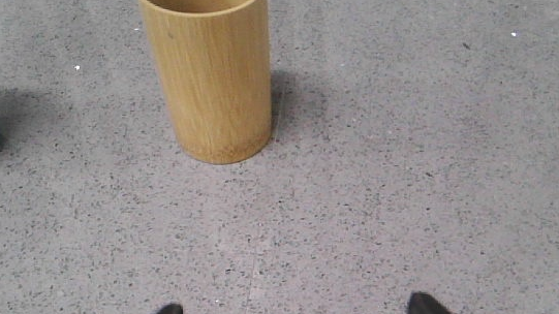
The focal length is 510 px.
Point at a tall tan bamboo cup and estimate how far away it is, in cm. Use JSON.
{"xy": [218, 105], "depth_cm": 34.7}
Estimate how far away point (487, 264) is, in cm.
34.3
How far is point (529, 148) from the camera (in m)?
0.410
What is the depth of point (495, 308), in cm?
32.4
